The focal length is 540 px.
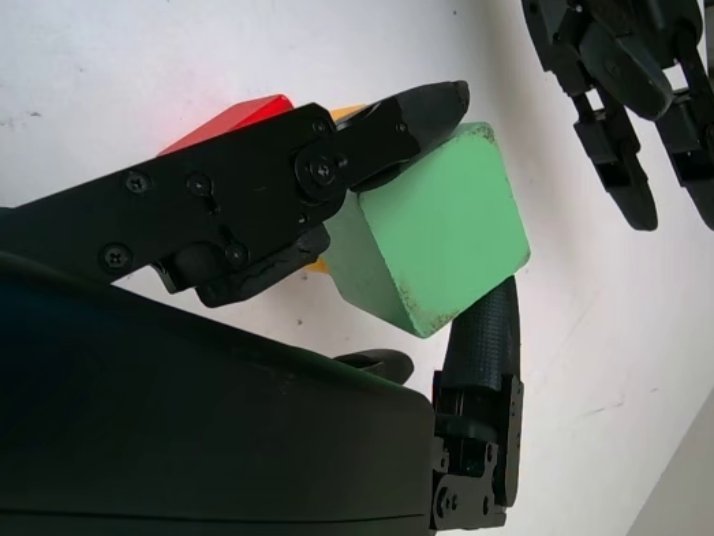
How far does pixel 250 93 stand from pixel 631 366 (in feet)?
1.67

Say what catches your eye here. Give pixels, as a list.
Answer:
- green block [430,229]

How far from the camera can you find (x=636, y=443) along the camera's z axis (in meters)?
0.61

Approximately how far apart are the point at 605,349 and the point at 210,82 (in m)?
0.46

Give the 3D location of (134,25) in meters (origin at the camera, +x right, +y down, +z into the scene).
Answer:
(-0.096, -0.105, 0.235)

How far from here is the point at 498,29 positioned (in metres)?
0.39

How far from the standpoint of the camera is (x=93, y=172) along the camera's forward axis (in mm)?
231

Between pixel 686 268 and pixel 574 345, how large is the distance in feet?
0.88

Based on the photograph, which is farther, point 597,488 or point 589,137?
point 597,488

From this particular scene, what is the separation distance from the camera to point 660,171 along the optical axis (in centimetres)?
57.5

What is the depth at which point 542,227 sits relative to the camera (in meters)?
0.44

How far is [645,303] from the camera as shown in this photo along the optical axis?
0.58m

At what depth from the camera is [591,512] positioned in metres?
0.55

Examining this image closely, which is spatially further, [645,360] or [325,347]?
[645,360]

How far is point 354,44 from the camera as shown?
0.31m

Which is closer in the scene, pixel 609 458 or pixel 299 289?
pixel 299 289

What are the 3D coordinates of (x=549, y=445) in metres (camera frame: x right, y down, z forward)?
(0.178, 0.164, 0.485)

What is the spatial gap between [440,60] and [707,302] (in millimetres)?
585
